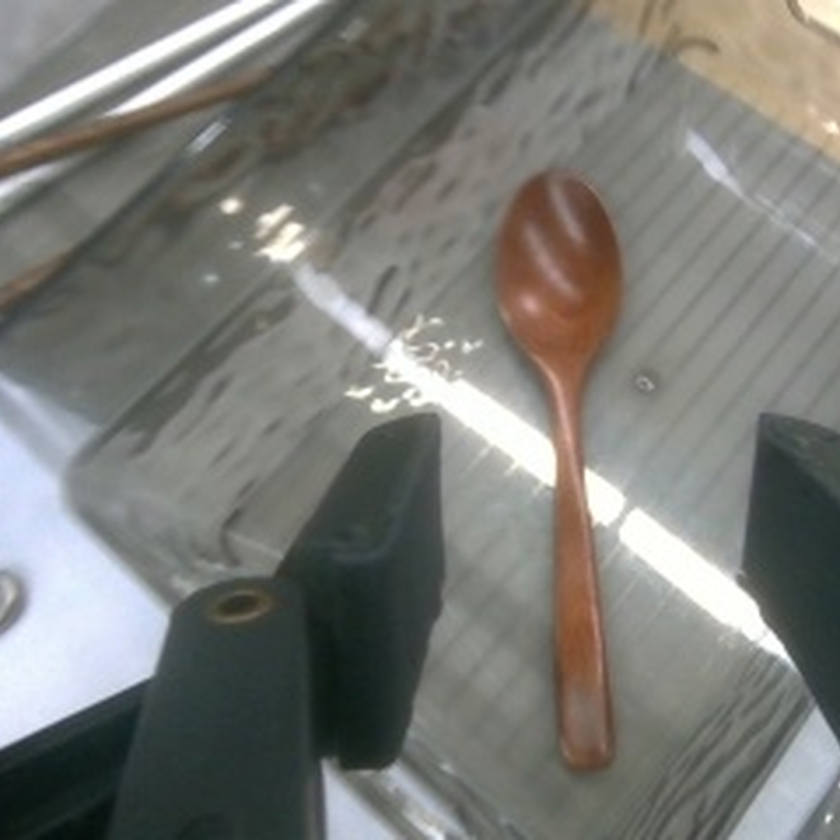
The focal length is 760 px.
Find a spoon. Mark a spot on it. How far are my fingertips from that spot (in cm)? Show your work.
Where the fingertips would meet: pixel (588, 465), depth ≈ 11.2 cm
Spoon: pixel (558, 236), depth ≈ 24.0 cm
Forward = object depth − fingertip depth = 24.0 − 11.2 = 12.8 cm
Right of the fingertips ≈ 0.1 cm
Down from the fingertips ≈ -6.5 cm
Distance = √(forward² + right² + down²) = √(12.8² + 0.1² + (-6.5)²) = 14.4 cm
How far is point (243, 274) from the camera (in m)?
0.265
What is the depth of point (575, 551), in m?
0.224
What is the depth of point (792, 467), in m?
0.088
